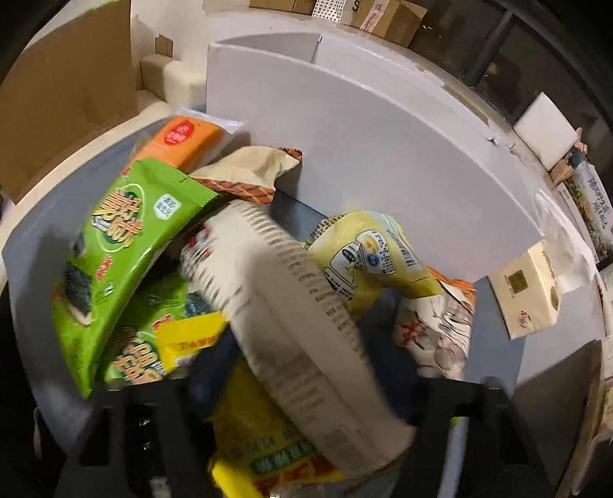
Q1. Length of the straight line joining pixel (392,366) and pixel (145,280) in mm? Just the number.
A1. 147

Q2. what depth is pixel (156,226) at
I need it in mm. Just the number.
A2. 104

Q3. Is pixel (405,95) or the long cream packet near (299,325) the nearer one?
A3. long cream packet near (299,325)

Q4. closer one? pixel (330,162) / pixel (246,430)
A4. pixel (246,430)

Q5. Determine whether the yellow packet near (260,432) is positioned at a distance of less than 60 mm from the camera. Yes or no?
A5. No

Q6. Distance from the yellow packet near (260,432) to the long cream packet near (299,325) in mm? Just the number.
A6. 59

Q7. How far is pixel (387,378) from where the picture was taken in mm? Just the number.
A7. 76

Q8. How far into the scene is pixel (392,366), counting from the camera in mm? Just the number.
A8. 78

